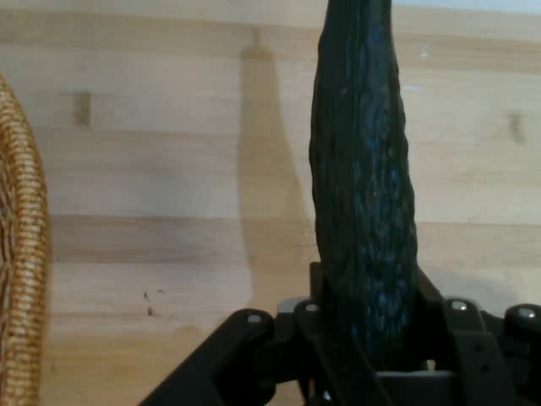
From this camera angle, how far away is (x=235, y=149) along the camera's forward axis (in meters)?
0.28

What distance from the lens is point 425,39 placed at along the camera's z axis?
0.32 meters

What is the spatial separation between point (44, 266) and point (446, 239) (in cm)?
20.1

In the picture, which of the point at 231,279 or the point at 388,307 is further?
the point at 231,279

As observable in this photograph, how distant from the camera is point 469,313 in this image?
131 millimetres

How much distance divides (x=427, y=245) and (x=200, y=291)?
0.404 ft

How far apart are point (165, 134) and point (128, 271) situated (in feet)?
0.25

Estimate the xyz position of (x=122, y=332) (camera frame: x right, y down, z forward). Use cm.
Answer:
(-7.1, 6.2, 24.6)

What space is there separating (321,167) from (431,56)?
20.1cm

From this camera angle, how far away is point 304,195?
27.8cm

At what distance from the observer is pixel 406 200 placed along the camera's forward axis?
0.480ft

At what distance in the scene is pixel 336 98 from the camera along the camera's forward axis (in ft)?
0.48

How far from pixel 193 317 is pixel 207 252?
0.03 m

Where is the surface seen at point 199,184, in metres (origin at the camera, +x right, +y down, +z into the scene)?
(-0.038, -0.009, 0.273)

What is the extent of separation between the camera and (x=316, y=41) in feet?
1.02

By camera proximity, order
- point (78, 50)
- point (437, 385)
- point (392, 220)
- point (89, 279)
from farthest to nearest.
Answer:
point (78, 50), point (89, 279), point (392, 220), point (437, 385)

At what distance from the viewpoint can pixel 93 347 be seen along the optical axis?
0.24 m

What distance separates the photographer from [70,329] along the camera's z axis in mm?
244

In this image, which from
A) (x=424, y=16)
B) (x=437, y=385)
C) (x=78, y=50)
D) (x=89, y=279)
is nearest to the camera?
(x=437, y=385)

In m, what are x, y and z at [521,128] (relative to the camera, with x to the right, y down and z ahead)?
(0.149, -0.044, 0.307)

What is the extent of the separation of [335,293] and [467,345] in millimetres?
46

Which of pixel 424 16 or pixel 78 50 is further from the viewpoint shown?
pixel 424 16

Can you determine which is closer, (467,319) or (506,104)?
(467,319)
